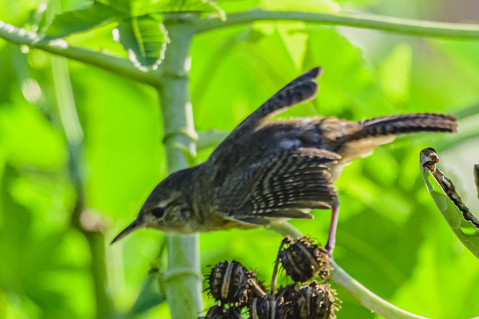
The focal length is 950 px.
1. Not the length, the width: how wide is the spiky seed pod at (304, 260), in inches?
approx. 0.6 inches
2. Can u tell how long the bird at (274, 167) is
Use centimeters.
approx. 13.3 centimeters
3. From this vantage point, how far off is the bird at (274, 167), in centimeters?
approx. 34.2 centimeters
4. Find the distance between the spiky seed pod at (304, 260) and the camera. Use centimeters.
approx. 28.0 centimeters
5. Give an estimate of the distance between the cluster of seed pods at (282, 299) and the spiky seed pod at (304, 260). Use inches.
approx. 0.6 inches
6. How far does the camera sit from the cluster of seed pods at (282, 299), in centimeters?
approx. 26.9 centimeters
